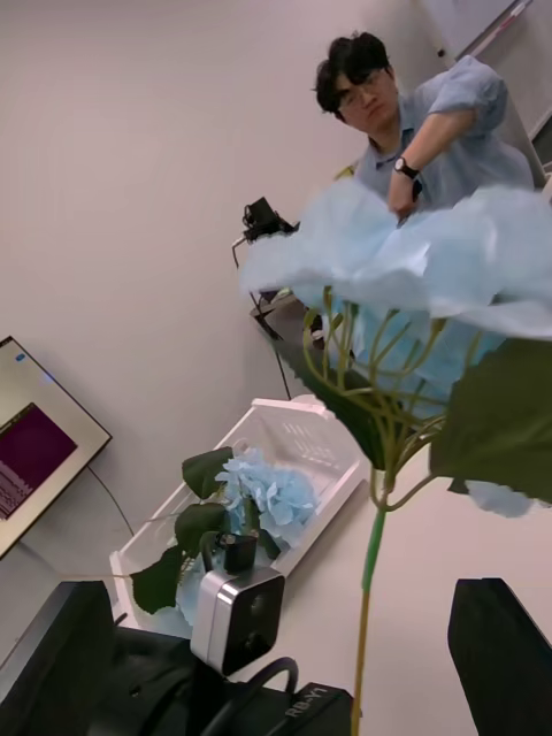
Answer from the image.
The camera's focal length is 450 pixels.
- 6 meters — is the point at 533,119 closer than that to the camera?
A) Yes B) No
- A) Yes
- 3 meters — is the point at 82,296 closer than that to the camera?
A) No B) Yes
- B) Yes
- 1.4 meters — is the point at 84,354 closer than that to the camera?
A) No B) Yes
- A) No
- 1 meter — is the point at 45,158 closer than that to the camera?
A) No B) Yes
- A) No
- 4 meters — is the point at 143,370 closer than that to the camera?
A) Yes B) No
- A) Yes
